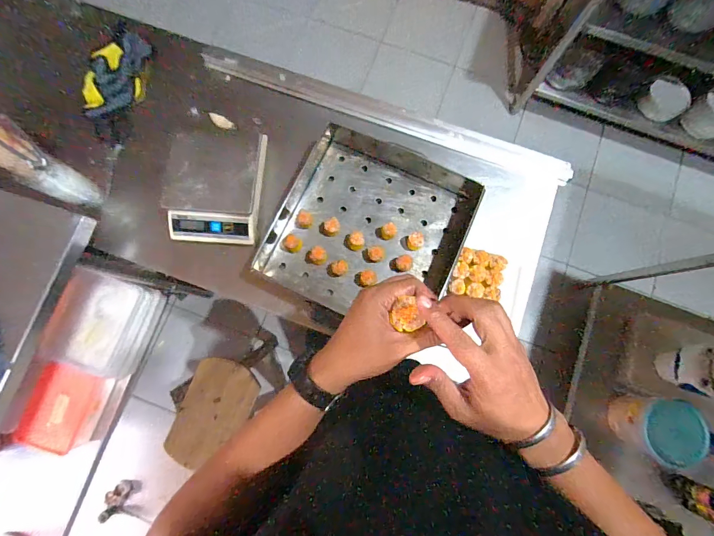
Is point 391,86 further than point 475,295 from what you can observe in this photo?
Yes

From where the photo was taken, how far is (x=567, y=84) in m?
1.417

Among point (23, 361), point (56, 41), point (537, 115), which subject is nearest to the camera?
point (23, 361)

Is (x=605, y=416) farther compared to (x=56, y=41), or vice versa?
(x=605, y=416)

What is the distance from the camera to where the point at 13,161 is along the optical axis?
603 millimetres

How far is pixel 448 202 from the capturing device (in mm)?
724

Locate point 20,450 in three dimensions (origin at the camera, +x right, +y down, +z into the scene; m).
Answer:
(-0.918, 0.497, 0.918)

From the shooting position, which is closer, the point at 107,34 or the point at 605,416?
the point at 107,34

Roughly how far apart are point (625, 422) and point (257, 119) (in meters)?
1.489

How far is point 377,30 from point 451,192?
1351mm

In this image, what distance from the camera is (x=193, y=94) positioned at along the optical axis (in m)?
0.796

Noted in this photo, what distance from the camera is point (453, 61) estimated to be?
1635 mm

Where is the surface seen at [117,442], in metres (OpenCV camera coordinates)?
(-0.926, 0.675, 1.302)

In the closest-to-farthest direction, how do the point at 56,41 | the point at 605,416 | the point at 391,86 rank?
the point at 56,41, the point at 605,416, the point at 391,86

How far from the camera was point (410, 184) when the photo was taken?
2.414 feet

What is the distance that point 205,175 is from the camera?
679mm

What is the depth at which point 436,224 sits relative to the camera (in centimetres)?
72.1

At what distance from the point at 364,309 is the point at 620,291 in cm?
136.1

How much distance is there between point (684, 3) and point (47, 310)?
6.513 feet

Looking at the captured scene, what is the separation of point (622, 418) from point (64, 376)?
179.3 centimetres

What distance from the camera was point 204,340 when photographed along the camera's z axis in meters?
1.440

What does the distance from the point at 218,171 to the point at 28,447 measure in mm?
952

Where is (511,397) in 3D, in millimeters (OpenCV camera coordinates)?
(136, 113, 296)
